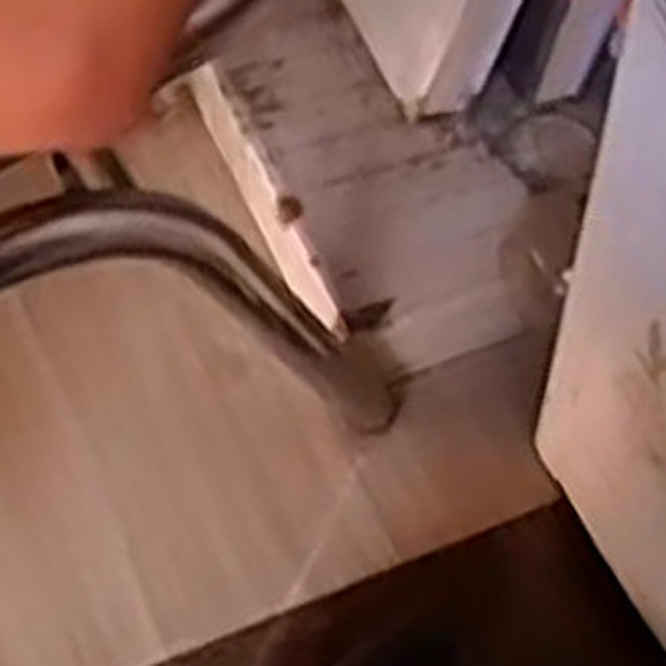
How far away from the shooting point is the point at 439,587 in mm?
1004

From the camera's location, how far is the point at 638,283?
814 millimetres

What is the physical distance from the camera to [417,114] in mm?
1174

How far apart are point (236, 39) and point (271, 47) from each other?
0.029m

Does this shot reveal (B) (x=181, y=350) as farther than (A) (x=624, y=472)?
Yes

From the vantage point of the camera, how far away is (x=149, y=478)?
1.105 m

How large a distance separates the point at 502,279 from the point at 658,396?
0.830 ft

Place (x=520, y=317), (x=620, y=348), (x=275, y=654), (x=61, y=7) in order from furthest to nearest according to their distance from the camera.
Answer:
(x=520, y=317) → (x=275, y=654) → (x=620, y=348) → (x=61, y=7)

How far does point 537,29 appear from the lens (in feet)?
3.720

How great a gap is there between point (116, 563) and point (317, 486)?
165 millimetres

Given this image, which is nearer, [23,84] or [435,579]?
[23,84]

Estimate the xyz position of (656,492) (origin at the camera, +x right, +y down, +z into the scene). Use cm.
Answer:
(19.8, 9.7, 89.9)

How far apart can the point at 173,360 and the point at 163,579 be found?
0.597 ft

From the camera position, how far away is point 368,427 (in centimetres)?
111.0

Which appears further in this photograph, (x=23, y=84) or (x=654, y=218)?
(x=654, y=218)

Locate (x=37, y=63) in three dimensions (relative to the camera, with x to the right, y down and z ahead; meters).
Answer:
(-0.103, -0.094, 0.527)

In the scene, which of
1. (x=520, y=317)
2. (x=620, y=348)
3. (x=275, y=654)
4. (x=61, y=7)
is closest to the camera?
(x=61, y=7)

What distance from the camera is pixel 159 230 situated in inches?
31.88

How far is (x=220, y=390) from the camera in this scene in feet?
3.761

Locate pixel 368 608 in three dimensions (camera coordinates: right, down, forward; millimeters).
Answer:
(24, 183, 990)

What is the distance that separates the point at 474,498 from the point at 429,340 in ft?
0.408

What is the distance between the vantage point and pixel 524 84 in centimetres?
118.3

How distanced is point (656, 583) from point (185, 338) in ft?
1.357
